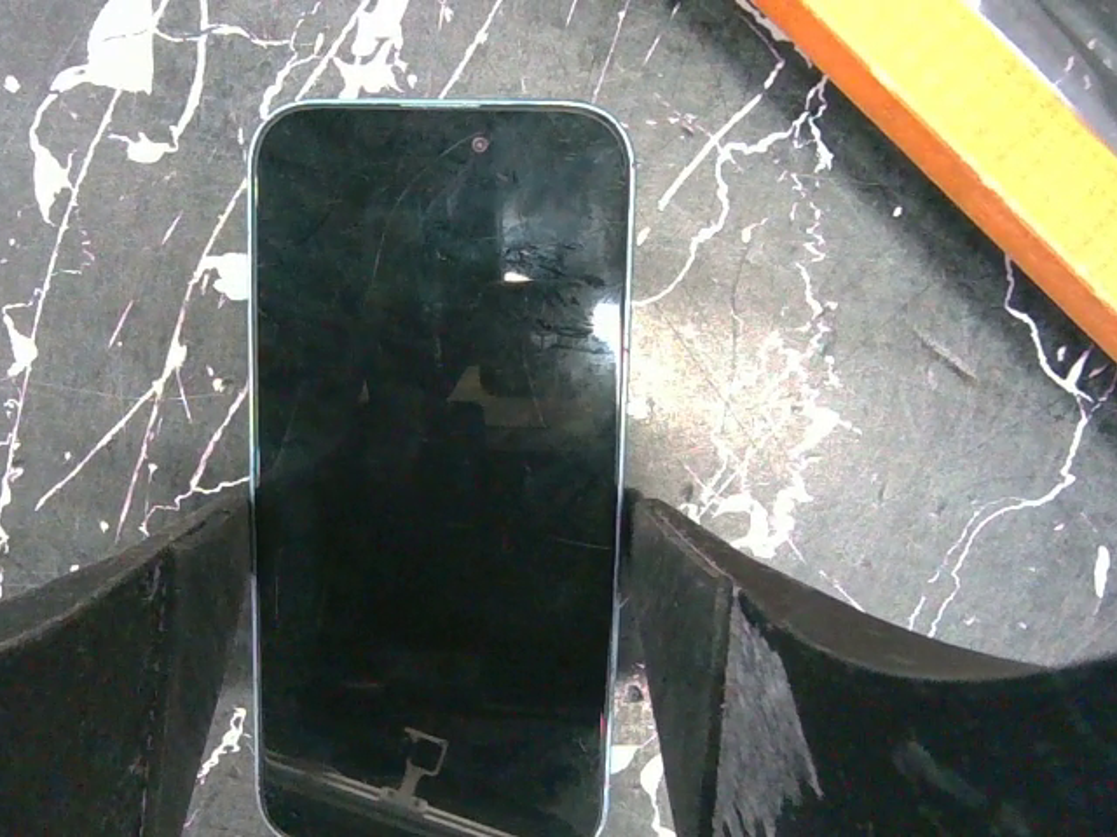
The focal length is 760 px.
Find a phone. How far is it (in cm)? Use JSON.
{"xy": [444, 419], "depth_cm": 14.4}
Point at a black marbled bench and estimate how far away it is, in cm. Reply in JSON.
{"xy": [817, 523], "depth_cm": 15.3}
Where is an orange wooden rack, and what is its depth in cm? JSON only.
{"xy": [1025, 190], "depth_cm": 12.2}
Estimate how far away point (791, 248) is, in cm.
14.7
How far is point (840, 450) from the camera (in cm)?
15.2
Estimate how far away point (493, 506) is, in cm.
14.5
